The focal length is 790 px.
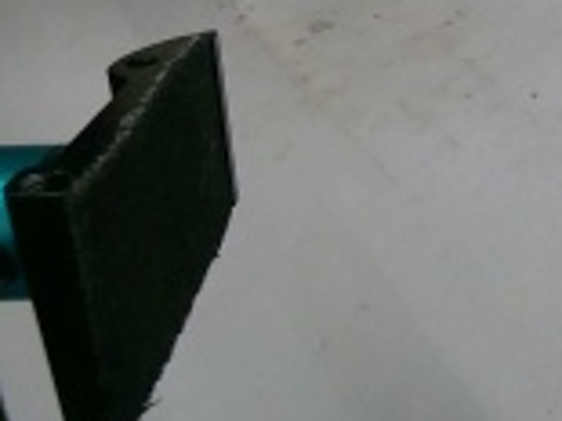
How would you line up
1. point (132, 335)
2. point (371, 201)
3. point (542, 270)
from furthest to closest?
point (371, 201) → point (542, 270) → point (132, 335)

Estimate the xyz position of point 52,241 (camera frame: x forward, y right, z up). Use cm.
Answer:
(7.5, -1.9, -0.2)

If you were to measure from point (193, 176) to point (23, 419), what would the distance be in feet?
0.45

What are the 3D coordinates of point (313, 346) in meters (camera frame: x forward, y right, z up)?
(0.210, 0.009, -0.034)

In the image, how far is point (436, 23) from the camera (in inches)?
10.76

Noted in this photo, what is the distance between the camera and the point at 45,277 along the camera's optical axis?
0.252ft

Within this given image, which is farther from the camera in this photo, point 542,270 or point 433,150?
point 433,150

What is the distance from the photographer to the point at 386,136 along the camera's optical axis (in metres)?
0.25

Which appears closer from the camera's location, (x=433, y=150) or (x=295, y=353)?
(x=295, y=353)

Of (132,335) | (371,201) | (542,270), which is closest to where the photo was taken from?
(132,335)

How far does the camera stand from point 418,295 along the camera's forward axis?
0.21m

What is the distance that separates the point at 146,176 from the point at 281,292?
0.448 ft

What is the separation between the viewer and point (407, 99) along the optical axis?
0.25 meters

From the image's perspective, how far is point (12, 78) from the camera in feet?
0.97

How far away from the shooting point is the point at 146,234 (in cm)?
8.8

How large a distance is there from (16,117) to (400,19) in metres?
0.13

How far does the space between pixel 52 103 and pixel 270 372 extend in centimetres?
13.1

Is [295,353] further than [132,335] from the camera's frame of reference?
Yes

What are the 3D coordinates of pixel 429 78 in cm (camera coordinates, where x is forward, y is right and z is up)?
(25.8, 4.9, 4.4)

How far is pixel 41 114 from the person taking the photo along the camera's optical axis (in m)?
0.28

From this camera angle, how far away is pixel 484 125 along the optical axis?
241 millimetres
